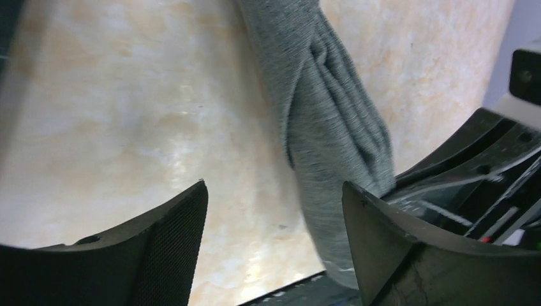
Where's the cloth near (333, 129) relative to the claw, left or right?
Answer: I'd say right.
8 centimetres forward along the gripper axis — would that still leave it short of the cloth near (333, 129)?
Answer: No.
